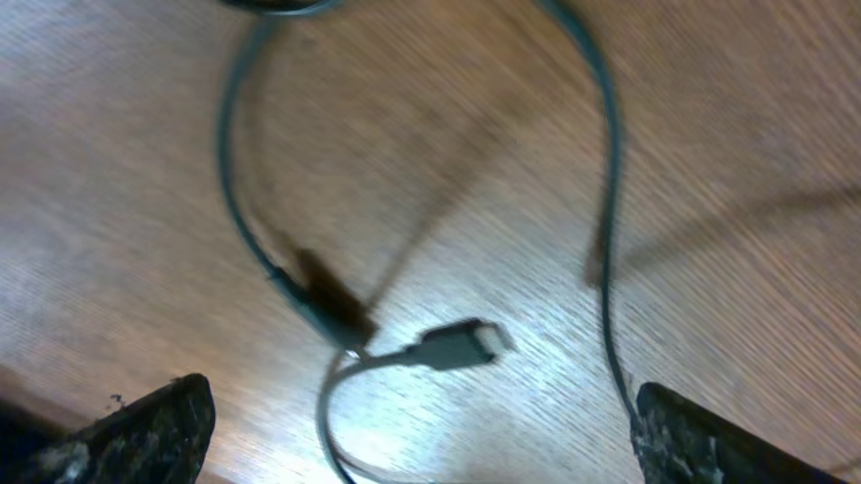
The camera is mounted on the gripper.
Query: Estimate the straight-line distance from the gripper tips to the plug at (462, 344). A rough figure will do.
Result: approx 3 in
